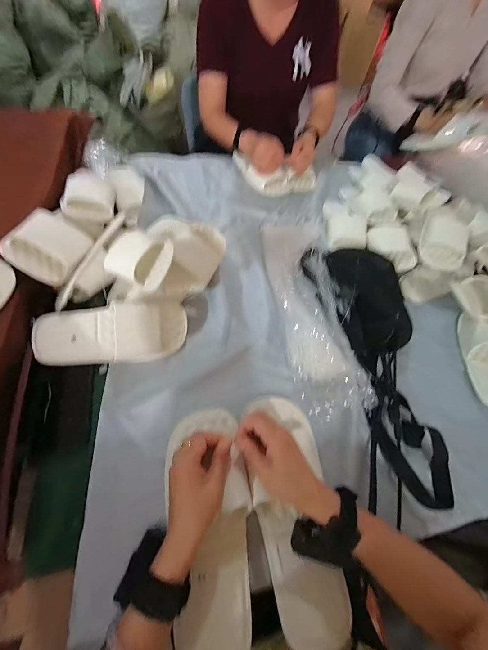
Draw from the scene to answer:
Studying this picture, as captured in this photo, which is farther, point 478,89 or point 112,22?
point 112,22

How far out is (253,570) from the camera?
1.155ft

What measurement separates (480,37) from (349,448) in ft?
4.824

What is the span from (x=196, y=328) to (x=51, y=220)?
30.7 centimetres

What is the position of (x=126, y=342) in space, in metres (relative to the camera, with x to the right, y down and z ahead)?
(-0.187, 0.026, 0.427)

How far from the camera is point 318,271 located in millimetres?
579

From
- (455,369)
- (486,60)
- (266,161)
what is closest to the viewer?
(455,369)

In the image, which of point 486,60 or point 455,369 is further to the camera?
point 486,60

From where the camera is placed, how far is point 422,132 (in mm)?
945

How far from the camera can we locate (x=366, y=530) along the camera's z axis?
332 mm

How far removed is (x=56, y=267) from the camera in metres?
0.445

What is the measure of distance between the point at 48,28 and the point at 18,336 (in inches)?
94.20

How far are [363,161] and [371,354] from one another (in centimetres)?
75.4

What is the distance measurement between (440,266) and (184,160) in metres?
0.753

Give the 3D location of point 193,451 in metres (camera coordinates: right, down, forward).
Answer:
(-0.061, 0.153, 0.330)

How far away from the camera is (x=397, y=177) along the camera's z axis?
80.8cm

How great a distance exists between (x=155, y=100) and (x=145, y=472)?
78.23 inches

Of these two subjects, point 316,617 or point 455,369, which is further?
point 455,369

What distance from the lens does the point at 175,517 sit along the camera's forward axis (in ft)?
0.978

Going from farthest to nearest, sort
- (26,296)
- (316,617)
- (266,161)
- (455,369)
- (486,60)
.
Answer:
1. (486,60)
2. (266,161)
3. (455,369)
4. (26,296)
5. (316,617)

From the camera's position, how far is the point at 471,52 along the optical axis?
0.925 metres

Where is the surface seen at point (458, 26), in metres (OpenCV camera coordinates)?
(0.718, -0.999, 0.840)

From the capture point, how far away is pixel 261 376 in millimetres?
480
